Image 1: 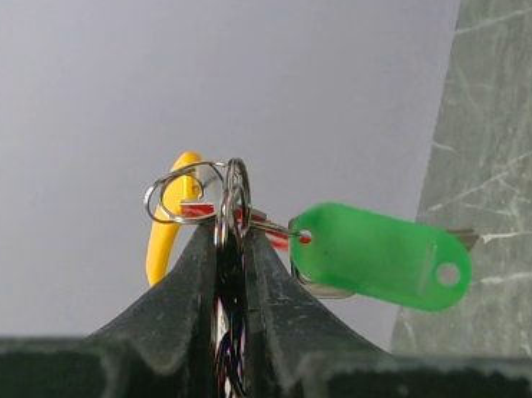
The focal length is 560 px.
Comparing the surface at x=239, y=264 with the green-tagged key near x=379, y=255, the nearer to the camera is the surface at x=239, y=264.
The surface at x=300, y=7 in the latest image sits 0.703 m from the camera.
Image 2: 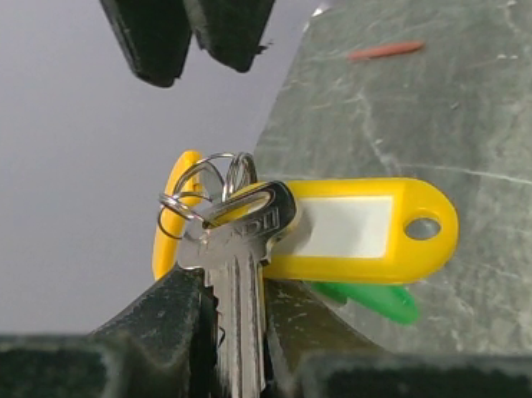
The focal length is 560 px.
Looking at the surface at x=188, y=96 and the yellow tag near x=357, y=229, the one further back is the surface at x=188, y=96.
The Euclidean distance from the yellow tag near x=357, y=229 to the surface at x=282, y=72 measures 0.839 m.
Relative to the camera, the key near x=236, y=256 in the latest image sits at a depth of 0.100 m.
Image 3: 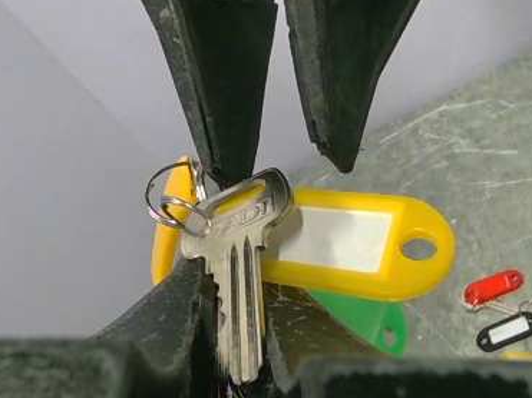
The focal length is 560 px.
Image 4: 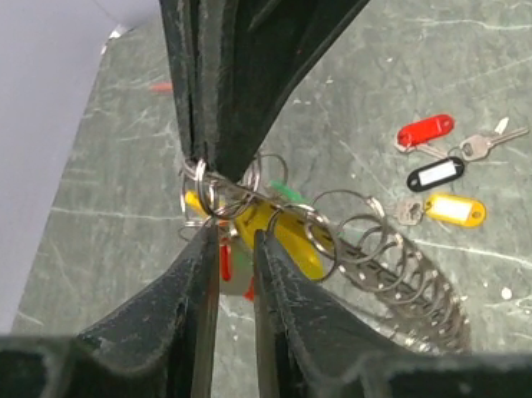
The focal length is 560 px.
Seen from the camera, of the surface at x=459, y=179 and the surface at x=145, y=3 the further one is the surface at x=145, y=3.
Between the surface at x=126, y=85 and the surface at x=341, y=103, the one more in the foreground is the surface at x=341, y=103.
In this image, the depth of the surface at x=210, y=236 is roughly 0.137 m.
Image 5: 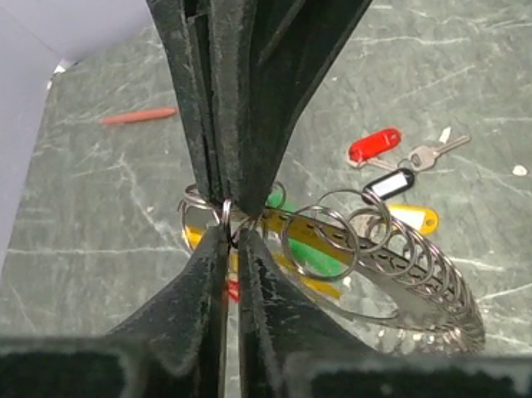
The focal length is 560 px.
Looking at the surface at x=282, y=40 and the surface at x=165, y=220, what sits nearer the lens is the surface at x=282, y=40.
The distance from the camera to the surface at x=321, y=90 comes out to 0.588 m.
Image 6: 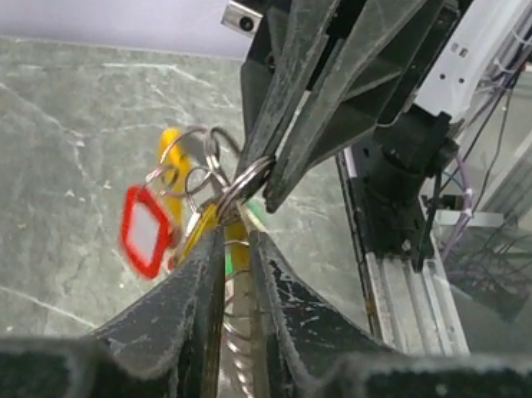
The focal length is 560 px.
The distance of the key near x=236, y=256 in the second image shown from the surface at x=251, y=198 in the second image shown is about 0.016 m.
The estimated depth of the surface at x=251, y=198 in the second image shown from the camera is 0.111 m.
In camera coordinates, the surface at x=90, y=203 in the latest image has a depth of 0.613 m.
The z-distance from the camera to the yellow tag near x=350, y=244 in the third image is 0.104 m.
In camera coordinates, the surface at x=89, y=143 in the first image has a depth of 0.641 m.
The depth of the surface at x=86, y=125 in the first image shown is 0.642 m.
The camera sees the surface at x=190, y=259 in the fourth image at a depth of 0.118 m.
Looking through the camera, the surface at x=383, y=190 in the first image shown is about 0.703 m away.
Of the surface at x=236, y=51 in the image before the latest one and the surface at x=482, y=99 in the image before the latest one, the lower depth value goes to the surface at x=236, y=51 in the image before the latest one.
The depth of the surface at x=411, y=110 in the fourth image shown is 0.521 m.
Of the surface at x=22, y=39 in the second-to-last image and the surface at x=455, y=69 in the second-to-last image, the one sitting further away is the surface at x=22, y=39 in the second-to-last image.
